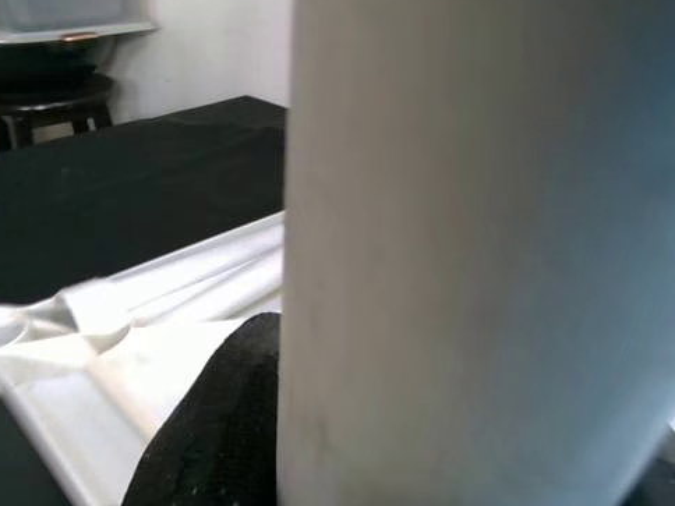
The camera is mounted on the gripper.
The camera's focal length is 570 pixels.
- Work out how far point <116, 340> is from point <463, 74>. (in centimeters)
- roughly 35.9 centimeters
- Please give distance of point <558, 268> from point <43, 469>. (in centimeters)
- roughly 33.1 centimeters
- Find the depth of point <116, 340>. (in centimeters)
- roughly 36.5 centimeters
